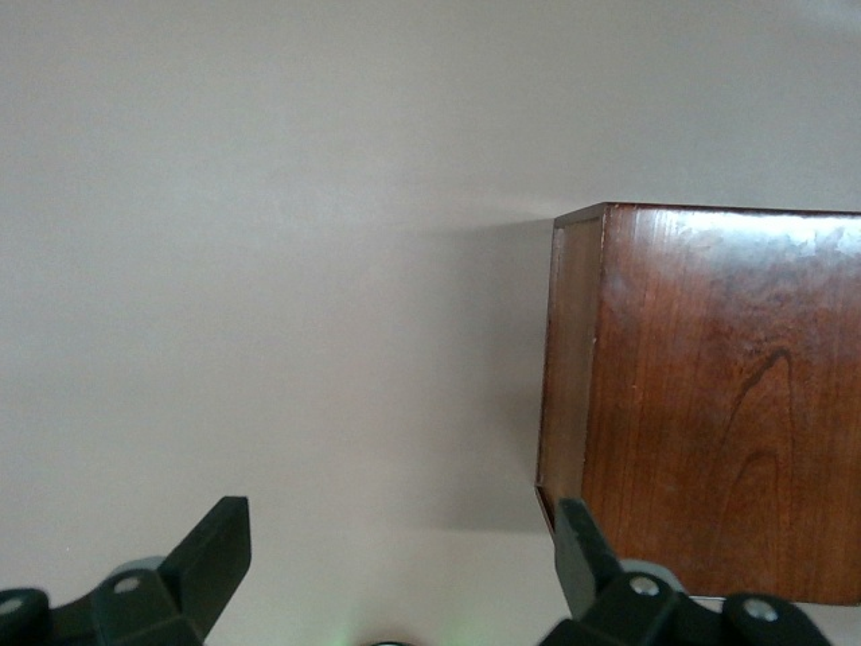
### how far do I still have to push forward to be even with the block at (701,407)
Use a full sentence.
For the fingertips to be even with the block at (701,407), the arm must advance 10.7 inches.

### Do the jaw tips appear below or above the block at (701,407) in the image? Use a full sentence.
In the image, the jaw tips are below the block at (701,407).

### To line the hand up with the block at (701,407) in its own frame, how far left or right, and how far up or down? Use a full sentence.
The sideways and vertical offset from the gripper's axis to the block at (701,407) is 9.3 inches to the right and 1.1 inches down.

